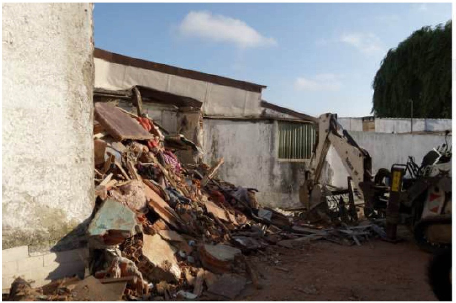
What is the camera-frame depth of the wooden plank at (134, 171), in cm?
677.0
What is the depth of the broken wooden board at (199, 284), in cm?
479.3
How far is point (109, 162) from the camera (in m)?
6.426
